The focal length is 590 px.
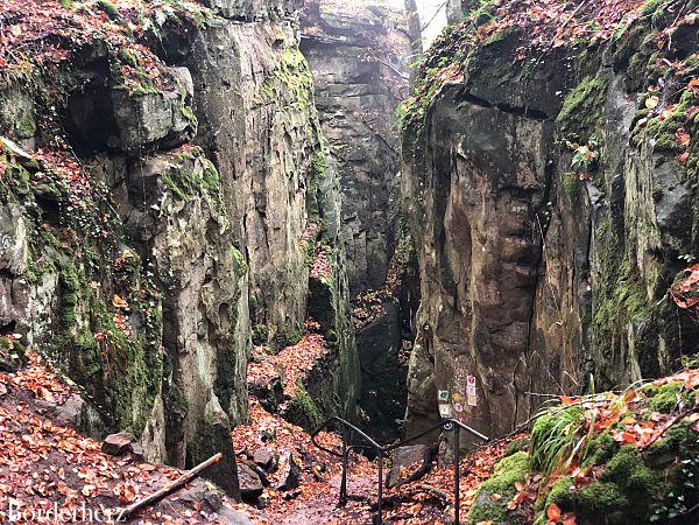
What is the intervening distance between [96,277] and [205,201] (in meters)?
3.57

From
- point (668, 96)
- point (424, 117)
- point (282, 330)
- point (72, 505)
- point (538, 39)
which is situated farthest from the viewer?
point (282, 330)

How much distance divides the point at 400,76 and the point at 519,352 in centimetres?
2373

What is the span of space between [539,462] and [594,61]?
7.55 m

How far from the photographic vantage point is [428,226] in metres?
14.6

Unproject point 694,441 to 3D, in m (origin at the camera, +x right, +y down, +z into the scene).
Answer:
(2.05, 1.06, 3.50)

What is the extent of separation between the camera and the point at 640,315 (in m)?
6.25

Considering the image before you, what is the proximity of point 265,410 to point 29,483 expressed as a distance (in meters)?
10.1

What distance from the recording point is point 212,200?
12.6 metres

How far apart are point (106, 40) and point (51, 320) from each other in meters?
5.37

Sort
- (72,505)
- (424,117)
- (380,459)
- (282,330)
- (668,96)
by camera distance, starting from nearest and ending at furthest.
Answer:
1. (72,505)
2. (668,96)
3. (380,459)
4. (424,117)
5. (282,330)

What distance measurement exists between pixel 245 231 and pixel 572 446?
13305mm

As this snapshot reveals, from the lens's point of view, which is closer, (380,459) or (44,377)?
(44,377)

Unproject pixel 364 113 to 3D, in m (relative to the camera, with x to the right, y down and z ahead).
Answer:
(0.73, -7.49, 29.69)

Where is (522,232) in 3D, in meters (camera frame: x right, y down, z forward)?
(3.34, -0.57, 11.38)

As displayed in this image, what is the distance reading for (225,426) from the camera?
11.5 meters

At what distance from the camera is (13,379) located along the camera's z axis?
6.63m

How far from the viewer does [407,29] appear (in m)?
33.2

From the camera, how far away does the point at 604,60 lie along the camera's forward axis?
9148 mm

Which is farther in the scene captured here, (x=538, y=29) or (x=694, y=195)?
(x=538, y=29)

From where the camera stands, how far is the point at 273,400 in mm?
15820

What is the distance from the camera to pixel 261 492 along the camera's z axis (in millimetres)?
11469

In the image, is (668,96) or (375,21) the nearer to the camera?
(668,96)
